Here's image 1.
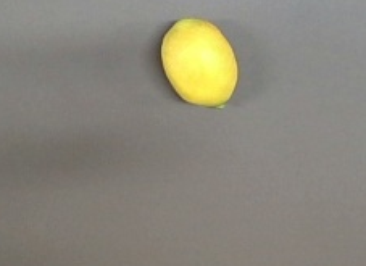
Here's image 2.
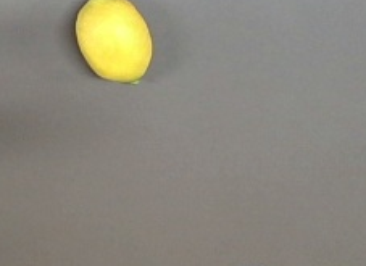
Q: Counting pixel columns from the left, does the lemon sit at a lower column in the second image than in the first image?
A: yes
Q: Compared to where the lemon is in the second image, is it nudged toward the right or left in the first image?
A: right
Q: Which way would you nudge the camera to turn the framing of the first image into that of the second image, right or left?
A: right
